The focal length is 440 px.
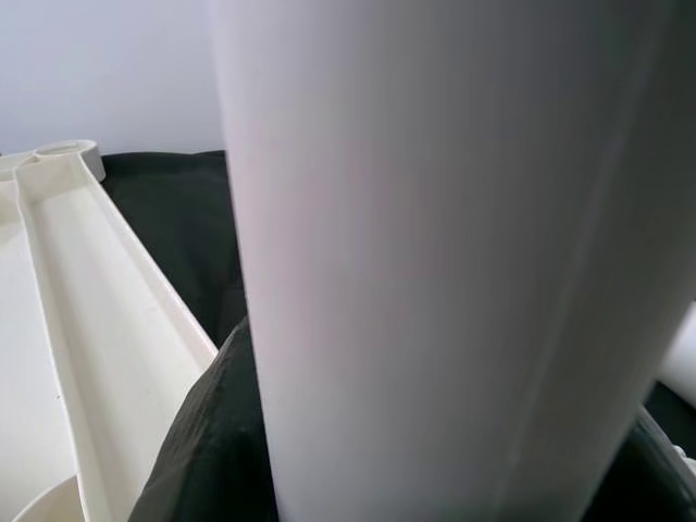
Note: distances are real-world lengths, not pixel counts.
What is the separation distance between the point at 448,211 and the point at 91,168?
1.580 feet

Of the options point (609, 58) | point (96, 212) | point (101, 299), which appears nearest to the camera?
point (609, 58)

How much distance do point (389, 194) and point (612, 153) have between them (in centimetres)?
2.1

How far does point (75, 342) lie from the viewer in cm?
22.6

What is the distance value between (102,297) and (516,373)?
0.888 ft

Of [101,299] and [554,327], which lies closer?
[554,327]

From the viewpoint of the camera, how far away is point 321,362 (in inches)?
2.14

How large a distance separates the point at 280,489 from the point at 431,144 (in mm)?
52

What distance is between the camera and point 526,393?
52mm

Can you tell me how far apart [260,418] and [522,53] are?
0.05 meters

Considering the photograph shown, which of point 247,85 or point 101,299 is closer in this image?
point 247,85

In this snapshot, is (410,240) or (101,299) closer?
(410,240)

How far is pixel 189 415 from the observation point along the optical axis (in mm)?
61

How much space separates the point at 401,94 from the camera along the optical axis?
4.1cm

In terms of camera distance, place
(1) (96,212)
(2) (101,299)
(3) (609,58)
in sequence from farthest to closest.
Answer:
(1) (96,212) > (2) (101,299) > (3) (609,58)

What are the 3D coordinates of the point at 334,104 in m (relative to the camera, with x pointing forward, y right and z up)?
(0.043, -0.001, 0.015)

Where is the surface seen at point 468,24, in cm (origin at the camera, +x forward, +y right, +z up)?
(3.8, 1.0, 2.0)

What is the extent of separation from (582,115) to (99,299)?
28.1 centimetres

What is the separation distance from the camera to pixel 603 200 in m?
0.04

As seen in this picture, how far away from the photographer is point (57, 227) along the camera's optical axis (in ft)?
1.12

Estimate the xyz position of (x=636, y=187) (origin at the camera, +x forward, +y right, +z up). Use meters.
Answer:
(0.042, 0.028, 0.007)

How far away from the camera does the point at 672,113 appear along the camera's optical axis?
0.04m

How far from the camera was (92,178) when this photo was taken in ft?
1.36
